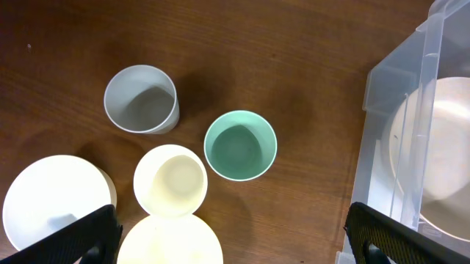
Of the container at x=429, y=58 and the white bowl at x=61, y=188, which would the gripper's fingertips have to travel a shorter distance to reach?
container
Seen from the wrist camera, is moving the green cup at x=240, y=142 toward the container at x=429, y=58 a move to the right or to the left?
right
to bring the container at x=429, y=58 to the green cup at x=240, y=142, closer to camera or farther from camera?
farther
